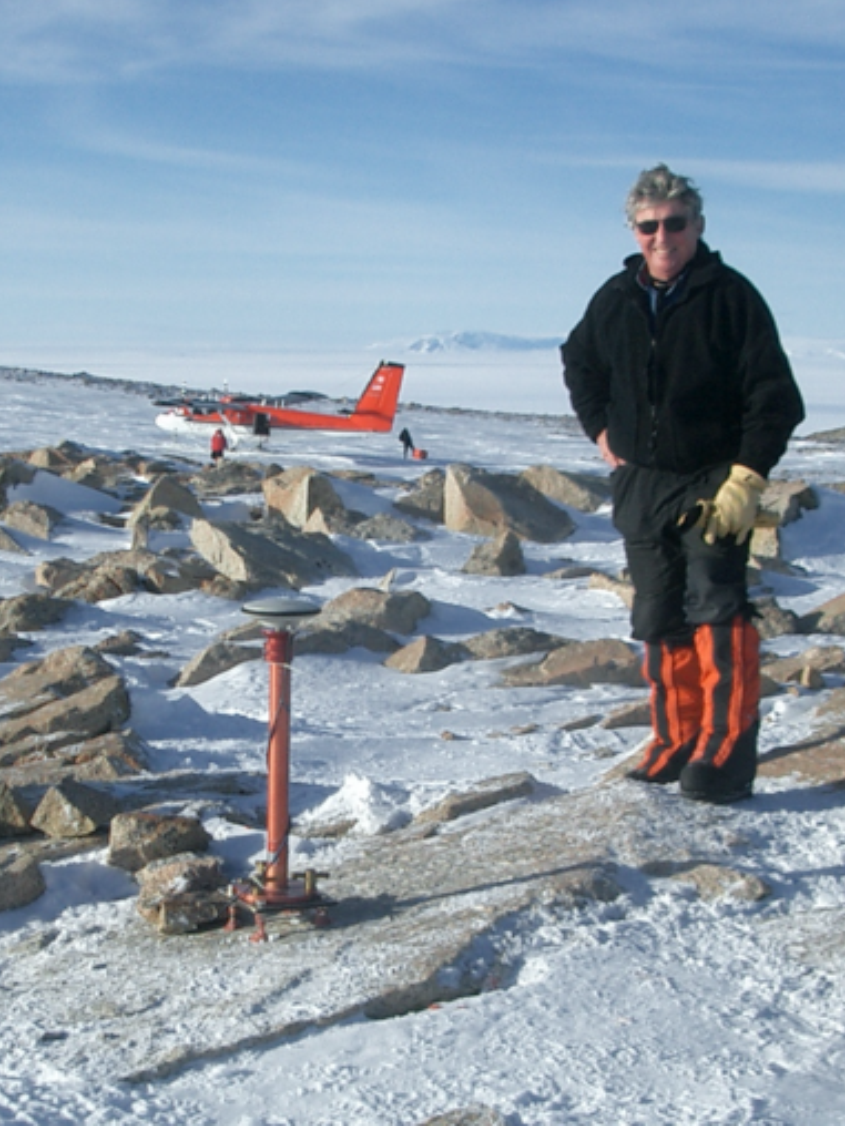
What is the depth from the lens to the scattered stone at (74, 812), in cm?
505.5
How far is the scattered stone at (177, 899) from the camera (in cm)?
413.3
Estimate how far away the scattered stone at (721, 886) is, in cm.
394.7
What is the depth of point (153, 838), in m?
4.676
